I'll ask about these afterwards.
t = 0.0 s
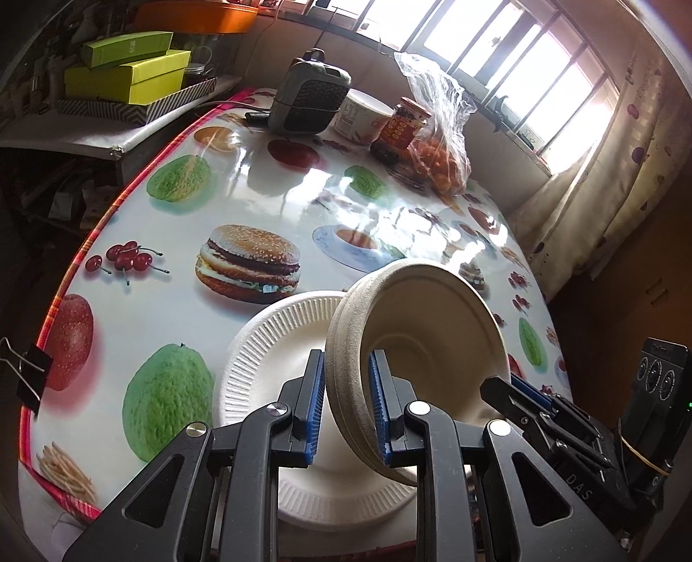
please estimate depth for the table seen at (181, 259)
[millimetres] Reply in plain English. The table seen at (181, 259) has a depth from the camera of 197 mm.
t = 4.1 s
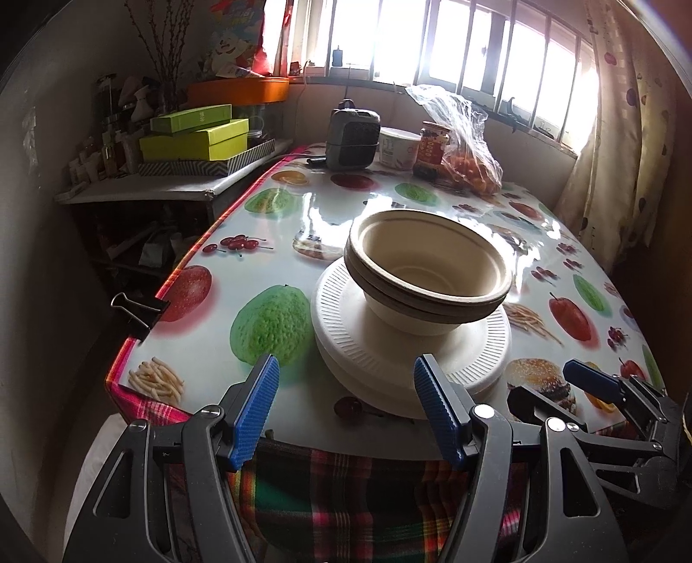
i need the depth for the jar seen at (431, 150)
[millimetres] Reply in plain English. The estimated depth of the jar seen at (431, 150) from the camera is 508 mm.
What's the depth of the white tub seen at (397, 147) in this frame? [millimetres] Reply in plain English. The white tub seen at (397, 147) appears at a camera distance of 547 mm.
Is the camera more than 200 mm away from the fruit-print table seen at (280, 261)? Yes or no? Yes.
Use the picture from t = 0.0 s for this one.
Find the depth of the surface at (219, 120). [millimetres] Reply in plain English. By my estimate, the surface at (219, 120) is 331 mm from the camera.
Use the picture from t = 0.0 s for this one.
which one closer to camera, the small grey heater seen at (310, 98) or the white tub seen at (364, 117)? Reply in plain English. Of the white tub seen at (364, 117) and the small grey heater seen at (310, 98), the one nearer the lens is the small grey heater.
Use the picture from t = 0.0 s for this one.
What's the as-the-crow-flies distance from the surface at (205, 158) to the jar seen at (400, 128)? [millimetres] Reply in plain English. Measured point to point, the surface at (205, 158) and the jar seen at (400, 128) are 334 mm apart.
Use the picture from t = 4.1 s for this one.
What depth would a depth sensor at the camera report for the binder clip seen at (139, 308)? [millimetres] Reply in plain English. The binder clip seen at (139, 308) has a depth from the camera of 209 mm.
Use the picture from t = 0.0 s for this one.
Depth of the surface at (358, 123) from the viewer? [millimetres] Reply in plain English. The distance from the camera to the surface at (358, 123) is 438 mm.
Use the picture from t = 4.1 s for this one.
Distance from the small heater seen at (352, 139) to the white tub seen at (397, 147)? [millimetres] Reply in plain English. distance from the white tub seen at (397, 147) to the small heater seen at (352, 139) is roughly 139 mm
